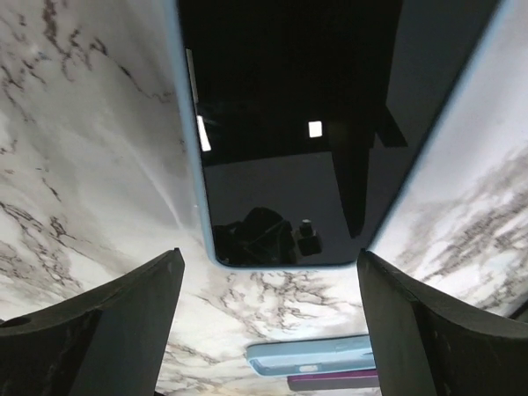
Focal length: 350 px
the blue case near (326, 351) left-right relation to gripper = right
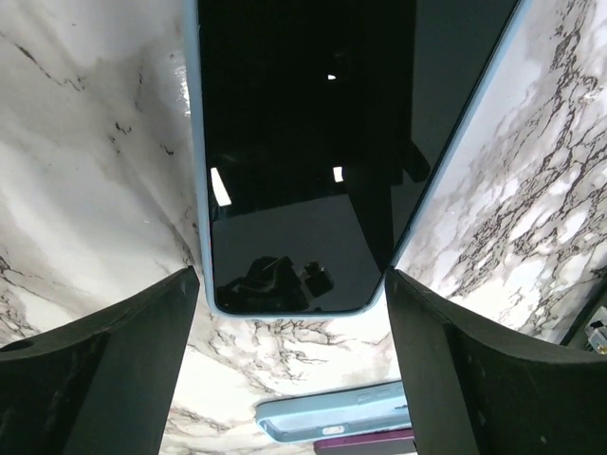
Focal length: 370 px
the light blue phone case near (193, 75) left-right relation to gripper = left
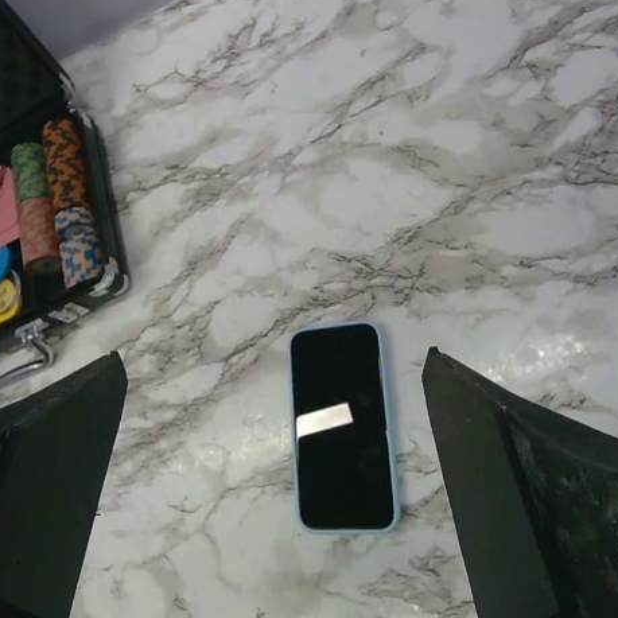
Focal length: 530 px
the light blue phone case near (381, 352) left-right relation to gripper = right
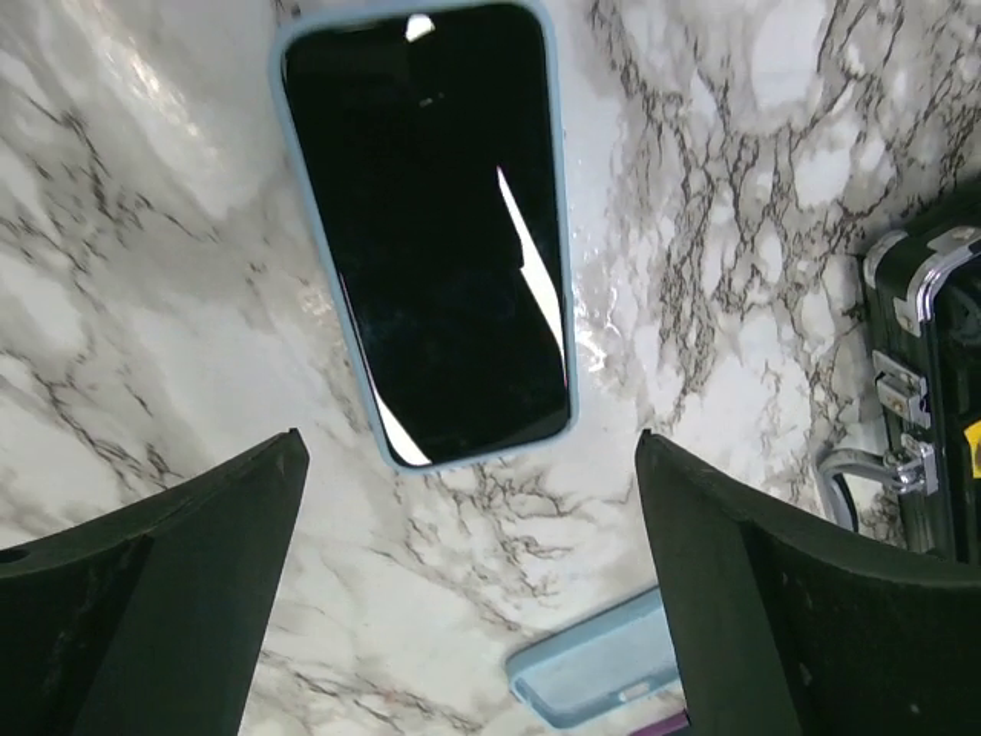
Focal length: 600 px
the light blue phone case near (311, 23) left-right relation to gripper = left
